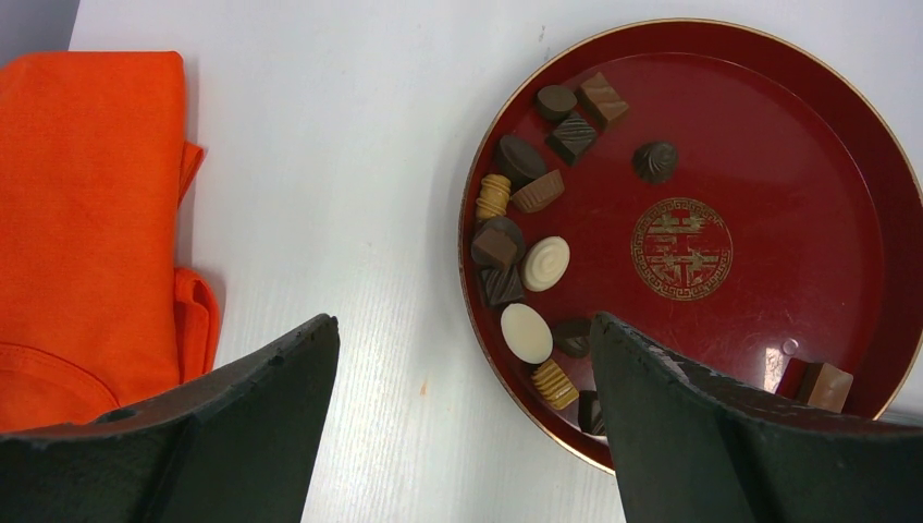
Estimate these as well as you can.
1. Is the chocolate located at (x=571, y=136)'s width under 0.05 m?
yes
2. Could you estimate how far the chocolate located at (x=571, y=136) is from the camera? Round it.
about 0.31 m
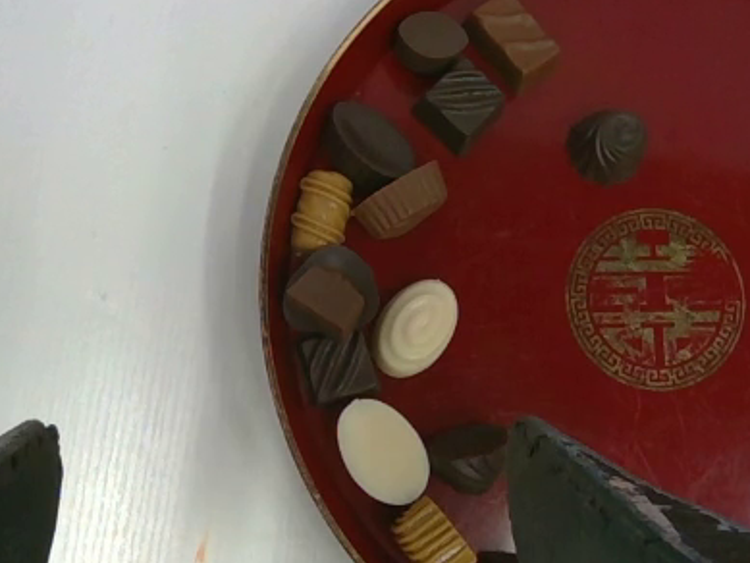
3. Could you estimate how far the chocolate located at (x=461, y=105) is from the camera? Round it.
about 0.31 m
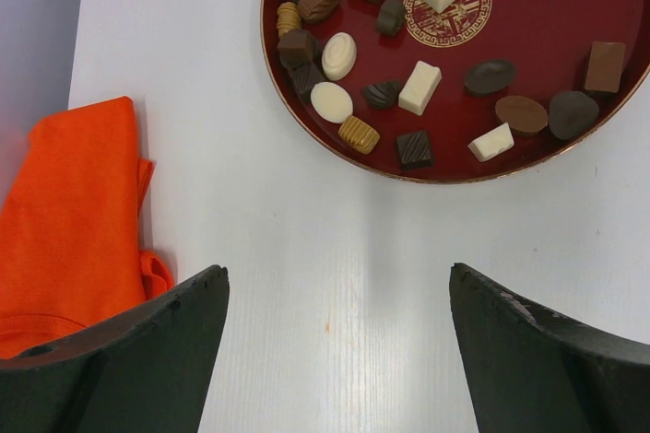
4. Could you estimate how far the chocolate located at (x=573, y=110) is from the camera? Round it.
about 0.27 m
